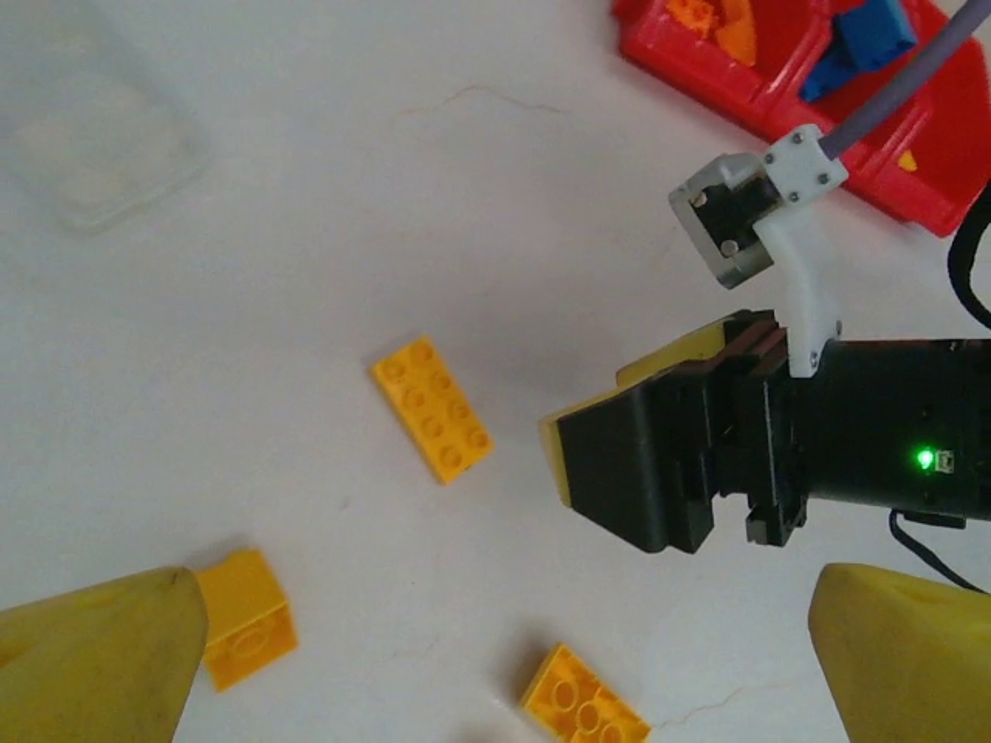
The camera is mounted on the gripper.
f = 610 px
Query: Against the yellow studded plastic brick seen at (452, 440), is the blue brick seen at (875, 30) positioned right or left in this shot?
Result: right
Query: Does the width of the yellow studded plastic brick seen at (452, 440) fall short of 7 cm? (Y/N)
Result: Y
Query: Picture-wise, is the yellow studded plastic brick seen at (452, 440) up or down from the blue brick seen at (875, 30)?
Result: down
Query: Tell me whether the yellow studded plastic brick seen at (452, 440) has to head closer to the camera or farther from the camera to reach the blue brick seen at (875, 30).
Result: farther
